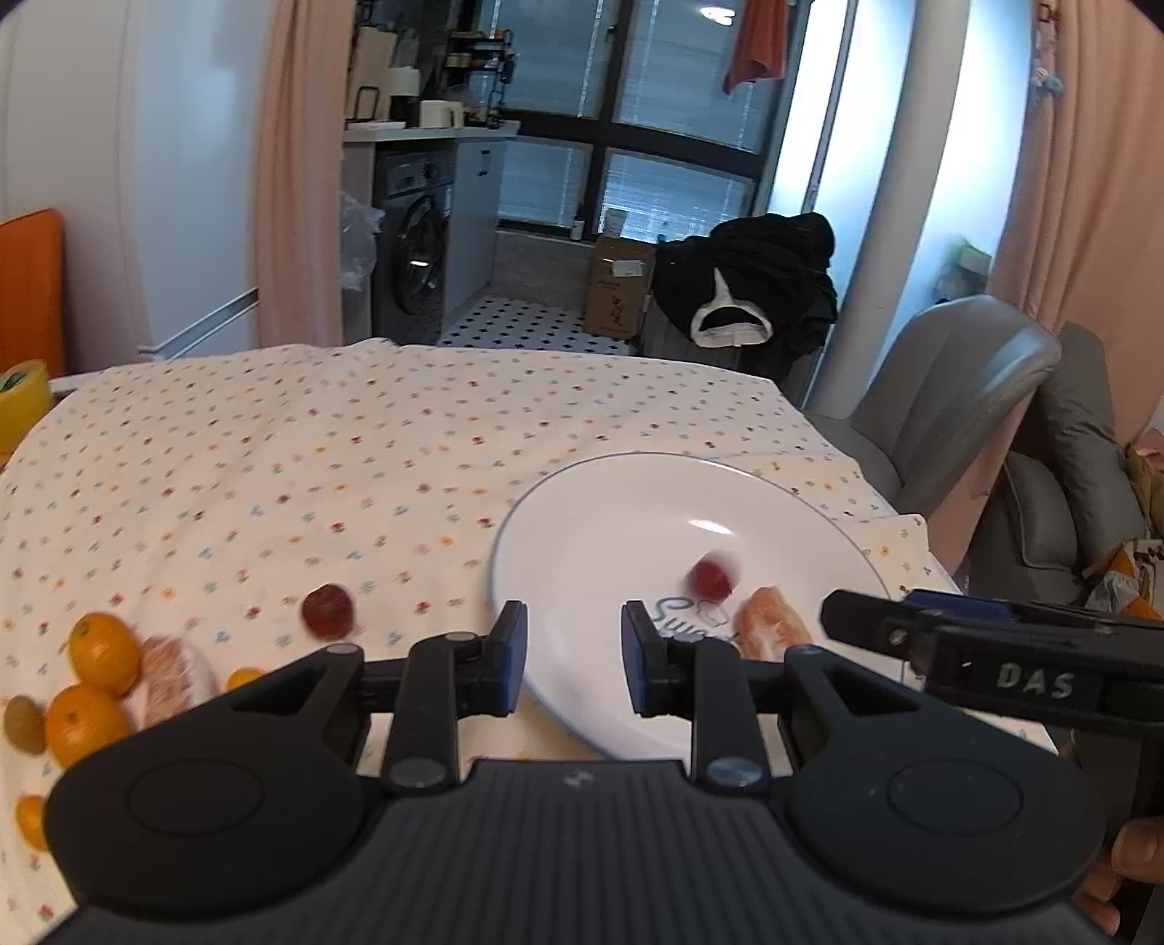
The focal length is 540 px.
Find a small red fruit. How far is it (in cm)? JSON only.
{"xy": [711, 573], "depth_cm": 27.5}
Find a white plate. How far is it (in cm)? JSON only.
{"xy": [603, 509], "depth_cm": 29.8}
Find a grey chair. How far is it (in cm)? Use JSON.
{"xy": [954, 392], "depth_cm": 89.4}
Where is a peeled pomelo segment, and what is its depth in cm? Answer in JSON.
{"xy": [770, 632], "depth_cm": 24.2}
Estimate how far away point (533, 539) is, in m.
0.261
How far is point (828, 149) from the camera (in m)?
1.449
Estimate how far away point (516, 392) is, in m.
0.438
